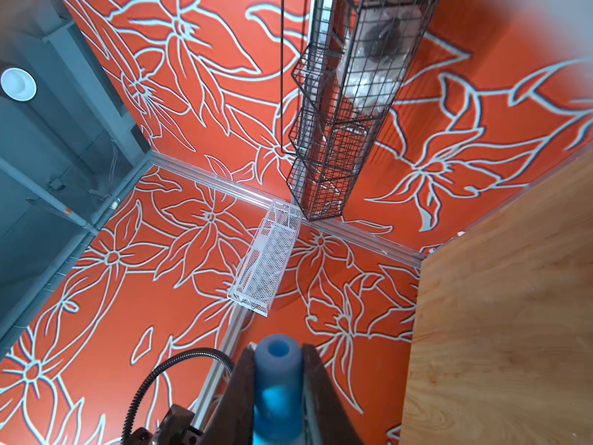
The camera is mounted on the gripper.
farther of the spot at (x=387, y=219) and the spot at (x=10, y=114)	the spot at (x=10, y=114)
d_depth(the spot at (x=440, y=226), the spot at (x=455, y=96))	0.244 metres
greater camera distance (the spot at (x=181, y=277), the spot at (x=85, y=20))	the spot at (x=181, y=277)
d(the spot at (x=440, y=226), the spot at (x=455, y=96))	0.324 metres
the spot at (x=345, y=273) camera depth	0.740 metres
